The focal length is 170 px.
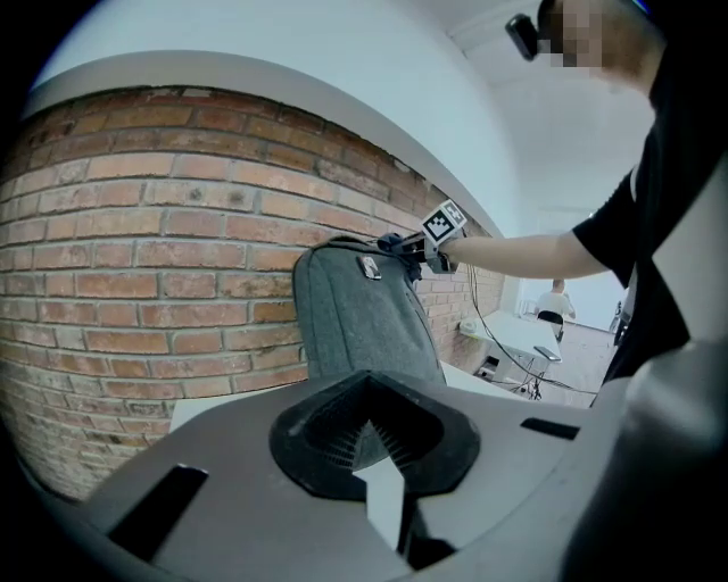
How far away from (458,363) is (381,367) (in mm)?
1226

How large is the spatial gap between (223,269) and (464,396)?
0.40 m

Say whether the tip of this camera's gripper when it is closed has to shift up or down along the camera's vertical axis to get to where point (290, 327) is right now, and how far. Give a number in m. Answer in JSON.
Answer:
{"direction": "down", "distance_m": 0.039}

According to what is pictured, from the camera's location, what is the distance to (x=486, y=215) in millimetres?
712

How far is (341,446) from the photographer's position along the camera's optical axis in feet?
0.24

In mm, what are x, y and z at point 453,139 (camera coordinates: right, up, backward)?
(301, 513, -436)

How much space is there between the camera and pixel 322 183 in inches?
14.51

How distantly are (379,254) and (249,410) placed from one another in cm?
40.1

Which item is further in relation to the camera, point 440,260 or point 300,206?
point 440,260

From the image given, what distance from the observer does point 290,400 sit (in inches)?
2.78

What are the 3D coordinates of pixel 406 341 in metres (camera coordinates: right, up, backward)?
(0.070, -0.090, -0.280)

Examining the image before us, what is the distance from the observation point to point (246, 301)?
12.33 inches

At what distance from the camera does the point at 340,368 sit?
0.21m

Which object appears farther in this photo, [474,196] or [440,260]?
[474,196]

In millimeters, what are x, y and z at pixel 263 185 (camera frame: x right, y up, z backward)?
(-212, 214, -294)

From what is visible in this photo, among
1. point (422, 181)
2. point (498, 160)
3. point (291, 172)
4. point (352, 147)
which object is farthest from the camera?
point (498, 160)

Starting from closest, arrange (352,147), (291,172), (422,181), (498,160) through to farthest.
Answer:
(291,172) < (352,147) < (422,181) < (498,160)

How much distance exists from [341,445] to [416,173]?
28.73 inches

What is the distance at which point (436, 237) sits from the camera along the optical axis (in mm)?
344

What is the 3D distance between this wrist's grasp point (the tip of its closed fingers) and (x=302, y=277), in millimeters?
215

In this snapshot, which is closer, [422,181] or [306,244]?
[306,244]

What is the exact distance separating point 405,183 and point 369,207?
0.19 metres

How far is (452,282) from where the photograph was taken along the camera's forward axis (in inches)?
32.60

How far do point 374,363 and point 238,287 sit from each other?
0.30 meters

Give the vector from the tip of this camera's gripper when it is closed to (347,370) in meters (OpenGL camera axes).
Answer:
(-0.032, -0.054, -0.103)

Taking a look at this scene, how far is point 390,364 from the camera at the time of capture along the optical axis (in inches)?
9.46

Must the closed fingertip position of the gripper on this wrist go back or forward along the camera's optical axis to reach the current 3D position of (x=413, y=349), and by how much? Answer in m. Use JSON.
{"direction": "forward", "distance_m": 0.165}
